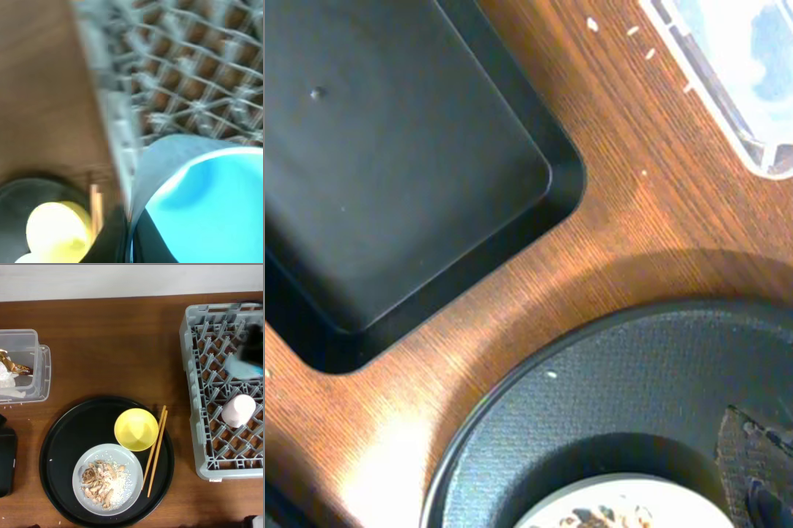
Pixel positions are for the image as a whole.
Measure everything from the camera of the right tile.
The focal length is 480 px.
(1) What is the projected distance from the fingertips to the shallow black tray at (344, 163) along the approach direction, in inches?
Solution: About 8.2 inches.
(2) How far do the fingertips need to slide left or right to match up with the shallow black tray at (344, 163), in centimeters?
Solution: 8.7 centimeters to the left.
